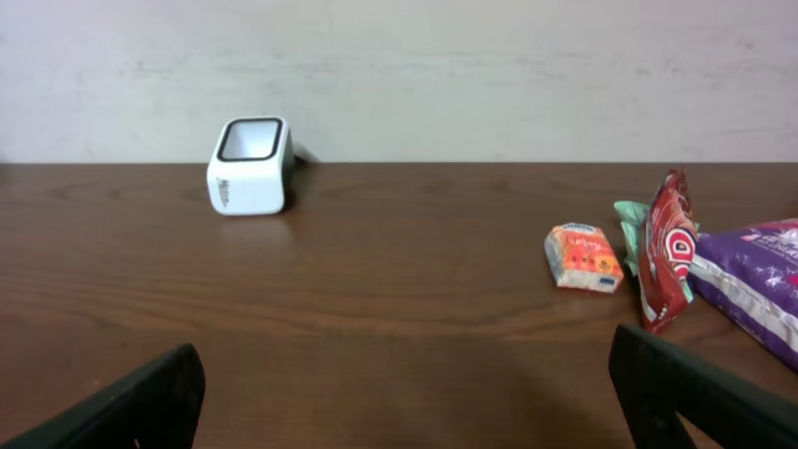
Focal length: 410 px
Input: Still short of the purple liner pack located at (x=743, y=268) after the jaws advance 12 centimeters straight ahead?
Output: yes
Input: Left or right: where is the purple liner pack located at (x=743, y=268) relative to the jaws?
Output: right
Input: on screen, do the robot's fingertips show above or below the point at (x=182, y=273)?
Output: below
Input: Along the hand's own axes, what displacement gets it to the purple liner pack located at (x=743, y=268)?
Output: 26.4 centimeters right, 8.7 centimeters down and 19.3 centimeters forward
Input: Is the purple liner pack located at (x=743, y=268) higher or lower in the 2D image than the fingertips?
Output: higher
